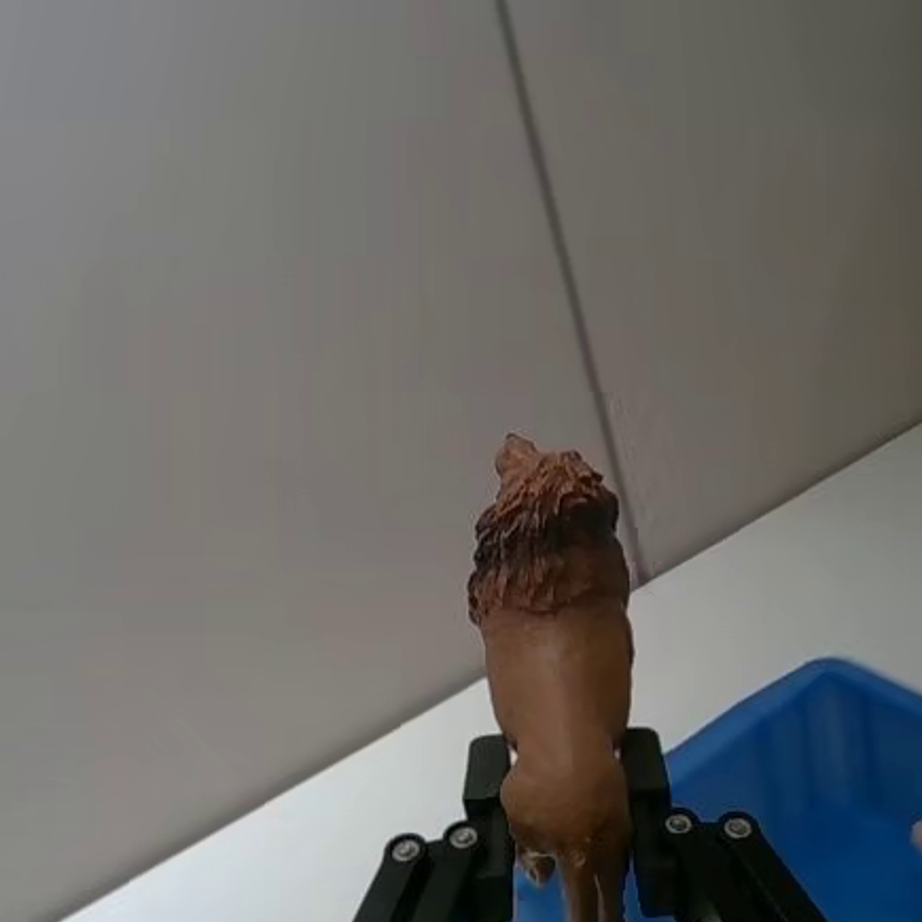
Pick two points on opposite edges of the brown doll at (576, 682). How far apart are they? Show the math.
True span ≈ 2.9 cm
Edge pixels: (488, 688), (629, 679)
Span in pixels = √((629 − 488)² + (688 − 679)²) = 141 px
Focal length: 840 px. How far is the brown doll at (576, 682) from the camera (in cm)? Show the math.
Depth = focal length × true span ÷ span in pixels = 840 × 2.9 ÷ 141 = 17.3 cm
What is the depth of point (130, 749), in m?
0.44
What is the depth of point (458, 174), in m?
0.48
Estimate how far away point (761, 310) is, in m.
0.63
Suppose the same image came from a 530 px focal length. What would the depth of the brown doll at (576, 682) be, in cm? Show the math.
Depth = focal length × true span ÷ span in pixels = 530 × 2.9 ÷ 141 = 10.9 cm
